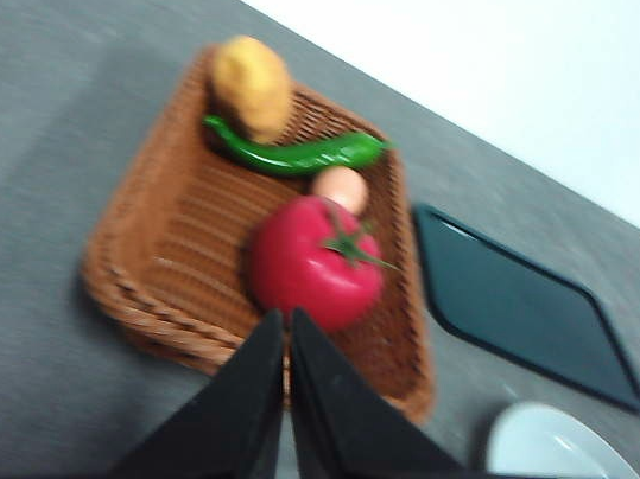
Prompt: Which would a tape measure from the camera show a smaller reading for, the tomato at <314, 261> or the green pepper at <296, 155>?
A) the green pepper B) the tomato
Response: B)

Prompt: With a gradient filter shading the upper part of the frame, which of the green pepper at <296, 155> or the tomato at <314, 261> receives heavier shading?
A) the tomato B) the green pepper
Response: B)

